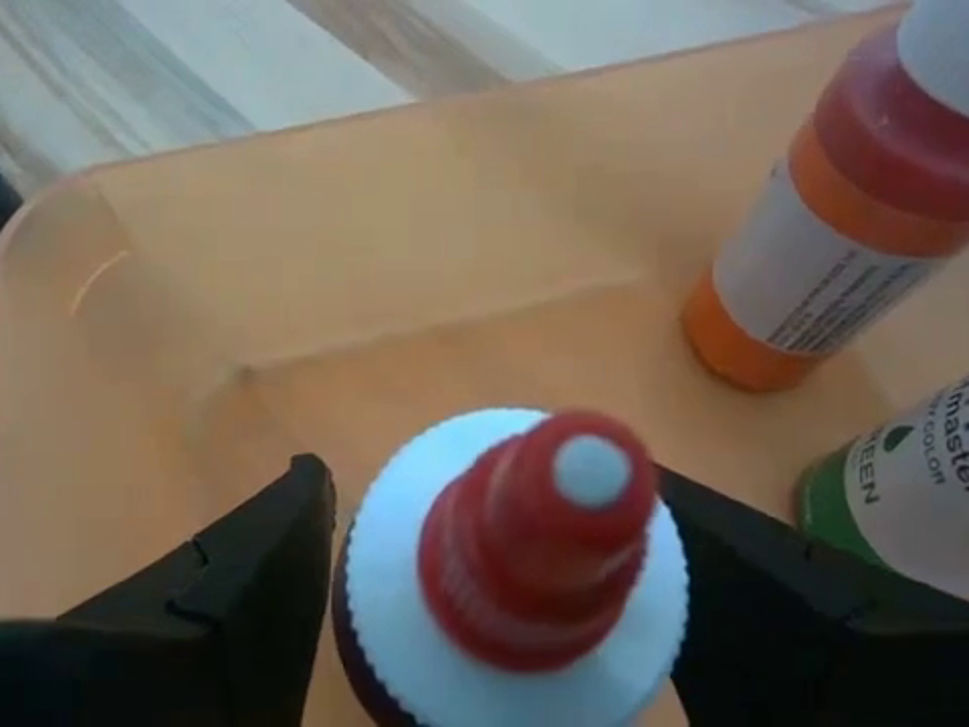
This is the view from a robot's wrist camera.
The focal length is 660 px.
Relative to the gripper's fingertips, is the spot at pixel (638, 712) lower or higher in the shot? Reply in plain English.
The spot at pixel (638, 712) is lower in the shot.
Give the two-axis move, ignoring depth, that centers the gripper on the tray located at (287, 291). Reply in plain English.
The offset is 4.0 cm left and 2.0 cm up.
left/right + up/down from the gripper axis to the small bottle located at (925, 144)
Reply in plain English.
Jog 6.4 cm right and 5.3 cm up.
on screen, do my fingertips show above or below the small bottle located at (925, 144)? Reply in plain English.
The fingertips appear below the small bottle located at (925, 144) in the image.
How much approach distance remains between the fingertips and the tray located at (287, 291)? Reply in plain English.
Approximately 5.2 cm.
